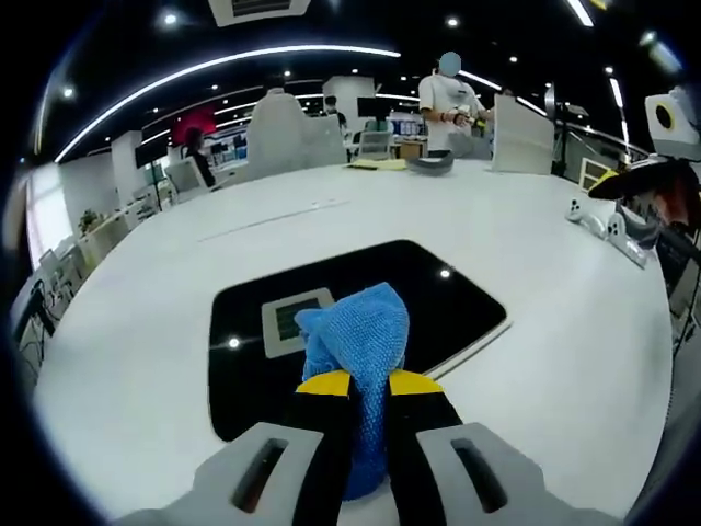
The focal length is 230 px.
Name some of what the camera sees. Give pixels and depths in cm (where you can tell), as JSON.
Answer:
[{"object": "blue cleaning cloth", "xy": [356, 334], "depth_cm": 11.7}, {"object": "white table", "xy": [164, 329]}]

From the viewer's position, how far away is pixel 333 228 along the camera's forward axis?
330 mm

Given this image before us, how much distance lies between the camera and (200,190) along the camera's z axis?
156.3 centimetres

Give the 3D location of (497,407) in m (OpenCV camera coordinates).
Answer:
(0.080, 0.083, 0.103)

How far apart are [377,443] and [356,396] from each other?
0.023m

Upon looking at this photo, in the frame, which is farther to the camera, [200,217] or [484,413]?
[200,217]

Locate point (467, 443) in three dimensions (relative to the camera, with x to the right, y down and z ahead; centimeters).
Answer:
(3.1, 5.2, 4.9)

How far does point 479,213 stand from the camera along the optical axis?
36.8cm

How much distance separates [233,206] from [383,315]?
1.818ft

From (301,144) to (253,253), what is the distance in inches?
33.78

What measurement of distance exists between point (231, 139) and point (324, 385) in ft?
23.112

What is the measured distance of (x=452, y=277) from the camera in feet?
0.672

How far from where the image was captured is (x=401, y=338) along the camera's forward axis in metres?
0.114

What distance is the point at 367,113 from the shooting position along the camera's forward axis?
338.7 centimetres

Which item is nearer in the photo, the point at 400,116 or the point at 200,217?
the point at 200,217

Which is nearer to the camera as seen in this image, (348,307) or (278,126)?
(348,307)

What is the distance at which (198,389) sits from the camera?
118 millimetres

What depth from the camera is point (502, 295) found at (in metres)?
0.186
